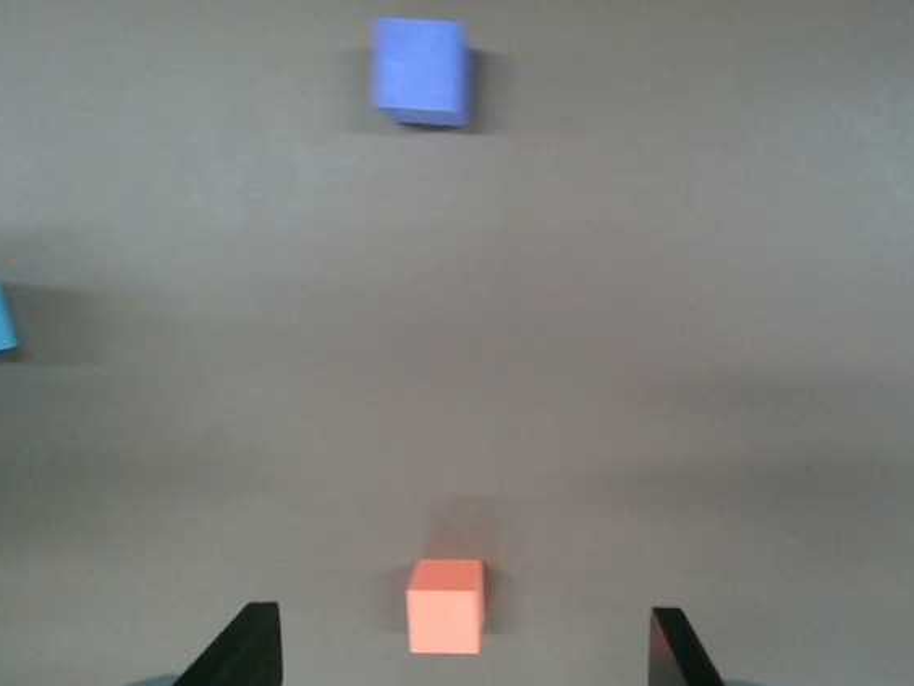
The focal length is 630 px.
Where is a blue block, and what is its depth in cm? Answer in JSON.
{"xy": [419, 68], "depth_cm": 45.1}
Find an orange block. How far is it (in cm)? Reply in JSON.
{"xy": [445, 589], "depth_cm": 55.0}
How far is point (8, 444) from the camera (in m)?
0.589
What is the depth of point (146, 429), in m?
0.581
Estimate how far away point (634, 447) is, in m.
0.570
